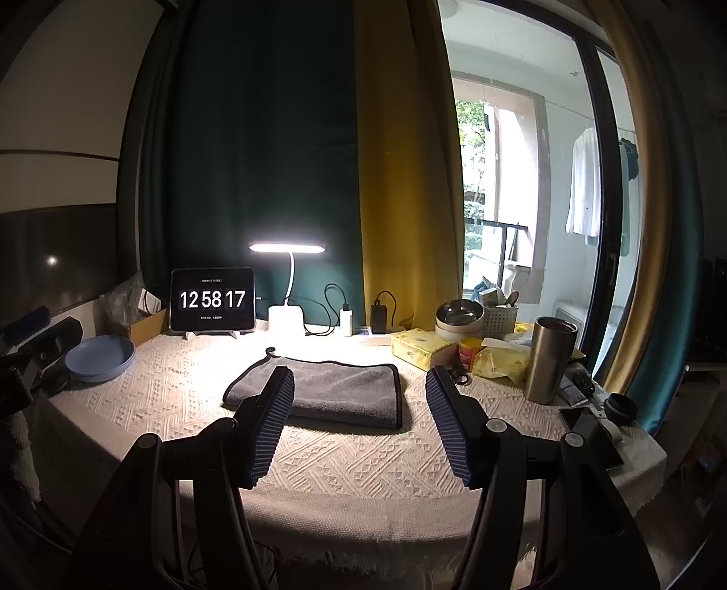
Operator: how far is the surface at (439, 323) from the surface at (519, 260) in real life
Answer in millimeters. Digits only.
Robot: 2063
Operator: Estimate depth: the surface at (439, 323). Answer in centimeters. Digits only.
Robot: 62.3
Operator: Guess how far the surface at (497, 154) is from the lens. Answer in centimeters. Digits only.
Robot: 212.5
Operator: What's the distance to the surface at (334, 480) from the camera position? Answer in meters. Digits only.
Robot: 0.288
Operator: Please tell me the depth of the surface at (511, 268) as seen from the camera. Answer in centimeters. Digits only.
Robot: 221.0
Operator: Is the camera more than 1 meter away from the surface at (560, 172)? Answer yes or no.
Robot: Yes.
